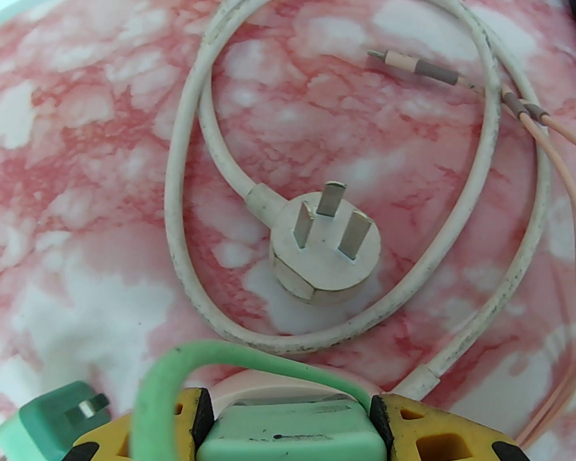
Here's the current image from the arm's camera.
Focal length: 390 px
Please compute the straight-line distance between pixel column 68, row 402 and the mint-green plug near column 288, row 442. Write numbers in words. Eleven centimetres.
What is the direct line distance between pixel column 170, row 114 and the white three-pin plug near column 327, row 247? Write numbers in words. Nine centimetres.
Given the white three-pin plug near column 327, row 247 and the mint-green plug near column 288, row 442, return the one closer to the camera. The mint-green plug.
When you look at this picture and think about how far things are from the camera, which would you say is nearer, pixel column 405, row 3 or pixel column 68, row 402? Pixel column 68, row 402.
